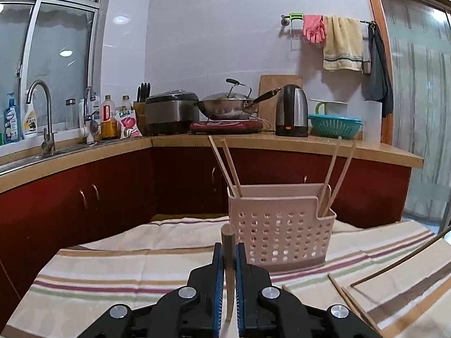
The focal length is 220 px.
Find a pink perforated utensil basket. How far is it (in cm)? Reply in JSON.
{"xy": [278, 225], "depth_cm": 33.2}
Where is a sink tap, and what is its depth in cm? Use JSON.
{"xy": [48, 146], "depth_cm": 78.1}
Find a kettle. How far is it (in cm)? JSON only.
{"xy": [292, 112], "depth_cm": 83.5}
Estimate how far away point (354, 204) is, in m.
0.71
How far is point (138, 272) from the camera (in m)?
0.36
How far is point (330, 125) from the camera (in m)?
0.91
